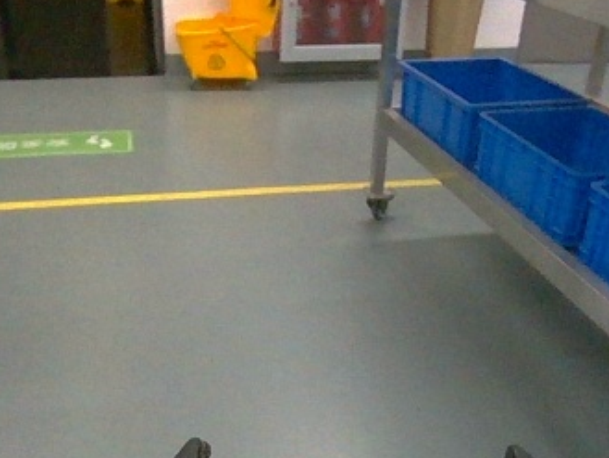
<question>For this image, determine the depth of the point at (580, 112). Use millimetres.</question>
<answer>2023mm</answer>
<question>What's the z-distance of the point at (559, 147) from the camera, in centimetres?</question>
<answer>204.8cm</answer>
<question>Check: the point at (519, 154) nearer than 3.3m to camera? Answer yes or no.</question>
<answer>yes</answer>
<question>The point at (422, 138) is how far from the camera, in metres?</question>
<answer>2.206m</answer>
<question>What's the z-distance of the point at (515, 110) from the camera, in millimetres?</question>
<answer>1974mm</answer>
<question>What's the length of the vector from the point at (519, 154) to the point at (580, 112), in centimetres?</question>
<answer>39.2cm</answer>
